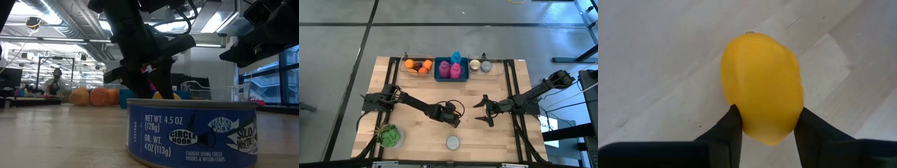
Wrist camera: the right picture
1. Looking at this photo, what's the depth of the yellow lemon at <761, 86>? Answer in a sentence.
Measured from the camera, the yellow lemon at <761, 86> is 3.6 in away.
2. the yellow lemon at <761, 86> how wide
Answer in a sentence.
The estimated width of the yellow lemon at <761, 86> is 2.2 in.
